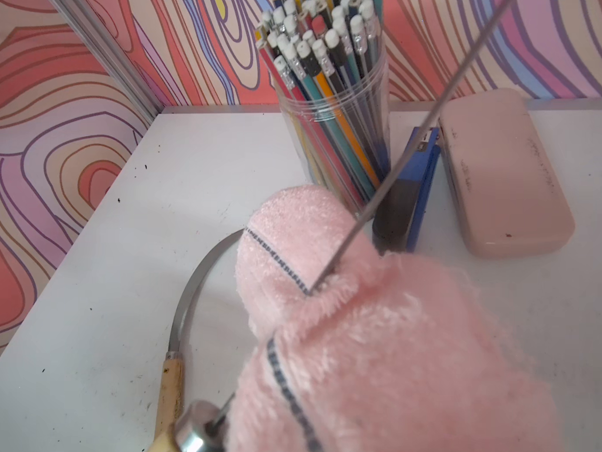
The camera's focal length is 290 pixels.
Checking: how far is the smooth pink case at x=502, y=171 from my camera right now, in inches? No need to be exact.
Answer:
10
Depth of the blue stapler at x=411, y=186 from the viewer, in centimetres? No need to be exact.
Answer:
26
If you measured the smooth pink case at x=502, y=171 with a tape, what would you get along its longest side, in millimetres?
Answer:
163
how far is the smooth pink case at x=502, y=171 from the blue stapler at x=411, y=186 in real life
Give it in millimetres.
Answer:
78
